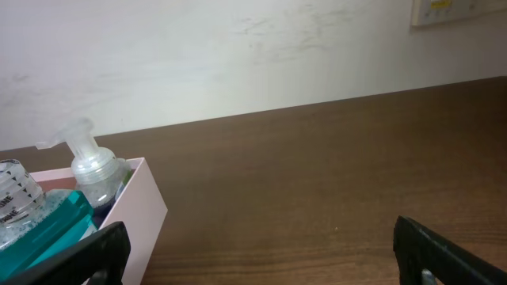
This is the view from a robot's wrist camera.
The blue bottle at (46, 222) lies roughly 17.4 cm from the fingertips.
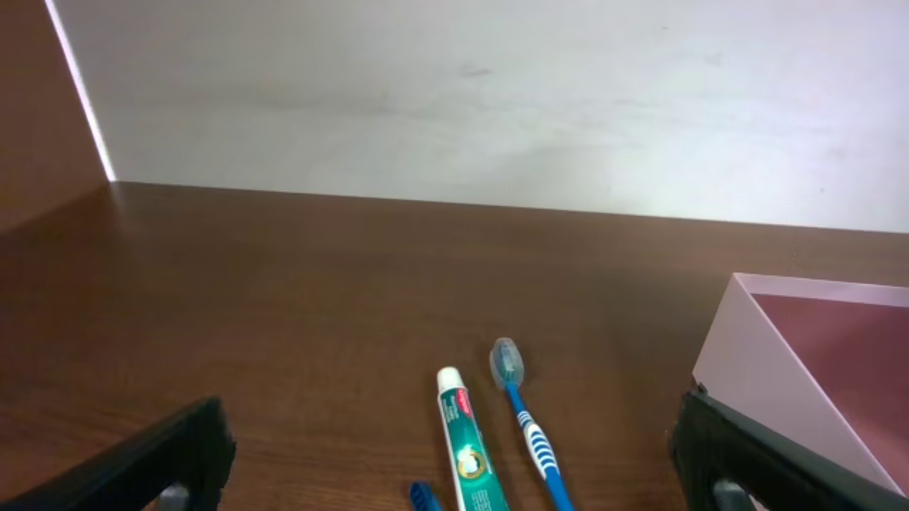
The white cap lies roughly 22.0 cm from the fingertips.
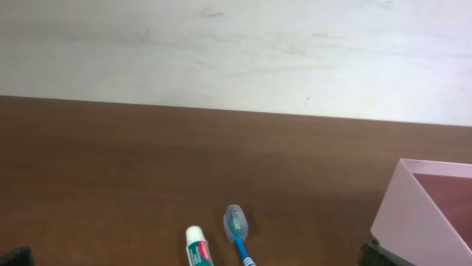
The toothbrush at (235, 223) lies roughly 24.1 cm from the fingertips.
